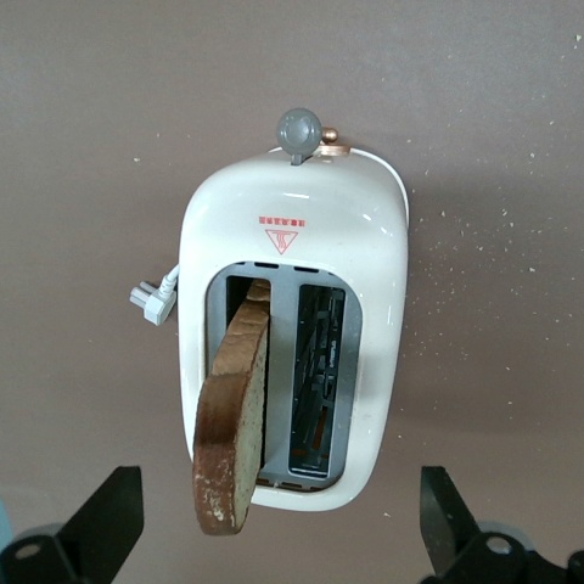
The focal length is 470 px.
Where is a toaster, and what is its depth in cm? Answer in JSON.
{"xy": [307, 218], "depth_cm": 23.9}
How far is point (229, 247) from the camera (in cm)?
25.0
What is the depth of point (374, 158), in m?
0.369
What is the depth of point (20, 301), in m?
0.475
